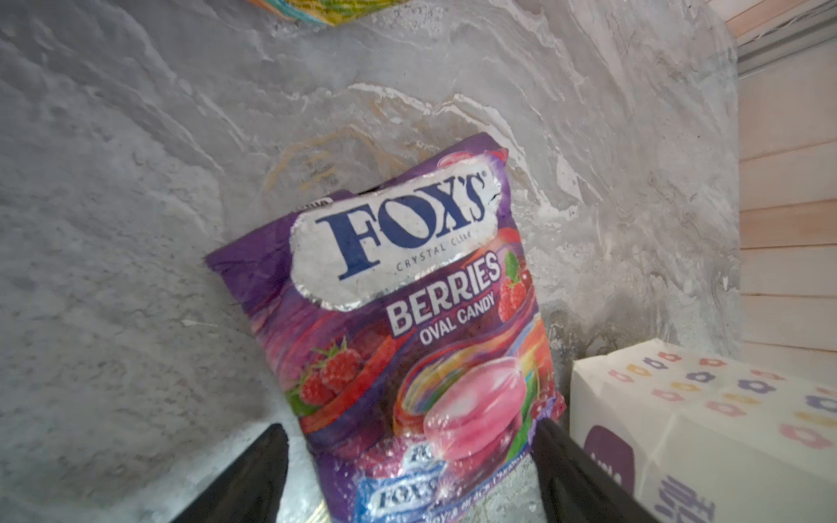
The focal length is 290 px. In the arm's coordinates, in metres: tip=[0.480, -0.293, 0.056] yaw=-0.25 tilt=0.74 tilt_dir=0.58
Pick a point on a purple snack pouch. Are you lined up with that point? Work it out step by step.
Purple snack pouch: pixel (382, 289)
Going straight down, the gripper lands at: (411, 433)
Error right in the image ≈ -0.010 m
Error up in the image ≈ 0.044 m
Image right, in the arm's axes = (cos(yaw), sin(yaw)) = (cos(-0.25), sin(-0.25)) = (0.969, -0.247)
Image up, in the arm's axes = (-sin(yaw), cos(yaw)) = (0.247, 0.969)
Move = error right × image right + error up × image up = -0.010 × (0.969, -0.247) + 0.044 × (0.247, 0.969) = (0.001, 0.045) m
Goal = tip + move = (0.480, -0.293) + (0.001, 0.045) = (0.481, -0.248) m
Length of the move = √(0.001² + 0.045²) = 0.045 m
Lined up (within 0.02 m)? 0.045 ≥ 0.02, so no
